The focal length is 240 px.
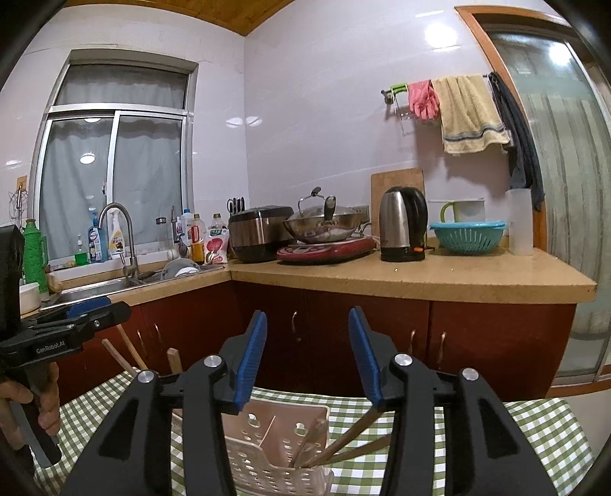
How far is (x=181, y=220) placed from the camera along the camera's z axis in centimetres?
118.6

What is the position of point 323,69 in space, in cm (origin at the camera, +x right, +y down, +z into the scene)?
(10.0, -113.8, 107.1)

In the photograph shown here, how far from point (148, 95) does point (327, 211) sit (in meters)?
1.70

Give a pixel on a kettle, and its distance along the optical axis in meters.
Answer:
[402,229], 0.658 meters

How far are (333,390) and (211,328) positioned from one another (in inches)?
19.51

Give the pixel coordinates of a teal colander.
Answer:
[467,237]

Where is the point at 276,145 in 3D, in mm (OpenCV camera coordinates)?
(-199, -733, 1398)

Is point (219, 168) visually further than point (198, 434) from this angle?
Yes

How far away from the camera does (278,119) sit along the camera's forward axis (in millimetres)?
1351

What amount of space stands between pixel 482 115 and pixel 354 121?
64.6cm

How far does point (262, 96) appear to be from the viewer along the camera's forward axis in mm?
1413

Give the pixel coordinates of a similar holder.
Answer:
[282, 454]

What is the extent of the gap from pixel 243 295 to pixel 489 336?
2.651 feet

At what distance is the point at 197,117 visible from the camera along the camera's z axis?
4.152 feet

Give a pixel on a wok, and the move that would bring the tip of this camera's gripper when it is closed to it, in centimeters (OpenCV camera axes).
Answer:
[324, 225], offset (5.9, -14.8, 67.7)

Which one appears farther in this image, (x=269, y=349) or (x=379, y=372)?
(x=269, y=349)

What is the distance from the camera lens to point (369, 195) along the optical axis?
1075 mm

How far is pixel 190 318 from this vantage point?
74.4 centimetres

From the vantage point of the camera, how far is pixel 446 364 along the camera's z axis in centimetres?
42.8

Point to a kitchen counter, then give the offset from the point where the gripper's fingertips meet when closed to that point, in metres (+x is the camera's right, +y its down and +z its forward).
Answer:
[419,279], offset (0.243, 0.010, 0.335)

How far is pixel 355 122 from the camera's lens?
1040 millimetres

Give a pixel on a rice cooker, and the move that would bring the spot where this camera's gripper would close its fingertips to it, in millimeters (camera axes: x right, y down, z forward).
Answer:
(259, 233), offset (-201, -140, 845)

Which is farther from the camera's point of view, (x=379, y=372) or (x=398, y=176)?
(x=398, y=176)
